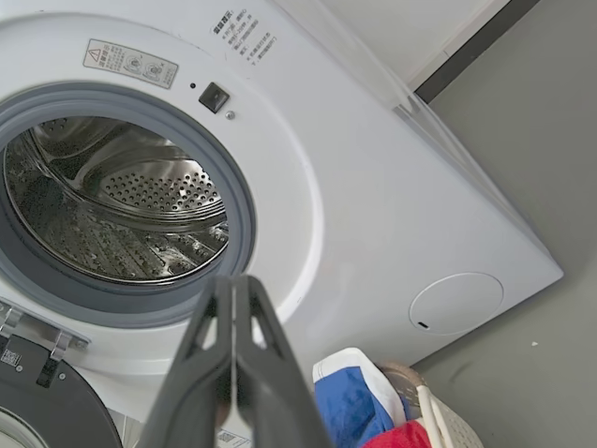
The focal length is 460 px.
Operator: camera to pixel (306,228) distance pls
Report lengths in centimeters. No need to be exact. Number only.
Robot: 53
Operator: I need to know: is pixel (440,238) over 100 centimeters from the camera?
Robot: No
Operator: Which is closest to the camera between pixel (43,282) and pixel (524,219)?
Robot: pixel (43,282)
